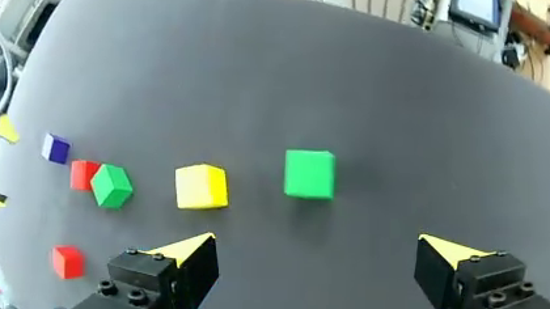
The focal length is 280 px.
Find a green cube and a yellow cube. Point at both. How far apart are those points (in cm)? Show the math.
Green cube: pixel (309, 168), depth ~ 18.4 cm
Yellow cube: pixel (199, 183), depth ~ 19.0 cm
Gap in the image plane ~ 8.3 cm
Depth gap = 19.0 - 18.4 = 0.6 cm
Total distance = sqrt(gap in the image plane**2 + depth gap**2) = sqrt(8.3**2 + 0.6**2) = 8.3 cm
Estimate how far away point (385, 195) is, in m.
0.20
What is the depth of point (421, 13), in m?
0.87
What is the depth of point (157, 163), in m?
0.23
